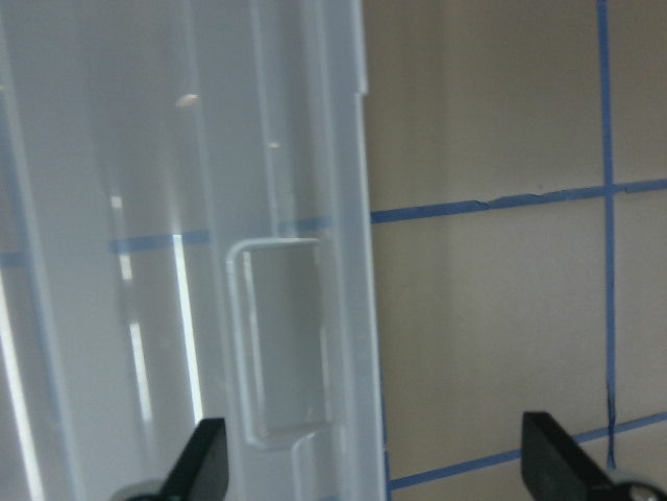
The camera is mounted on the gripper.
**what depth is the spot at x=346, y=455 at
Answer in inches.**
16.4 inches.

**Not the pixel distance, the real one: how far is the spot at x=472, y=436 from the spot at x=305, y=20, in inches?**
About 15.2 inches apart.

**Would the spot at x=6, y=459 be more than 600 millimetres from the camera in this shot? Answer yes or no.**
no

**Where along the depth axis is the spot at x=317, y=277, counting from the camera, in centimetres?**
38.9 centimetres.

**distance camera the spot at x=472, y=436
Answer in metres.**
I'd estimate 0.446 metres.

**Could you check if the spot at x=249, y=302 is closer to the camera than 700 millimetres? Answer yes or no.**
yes

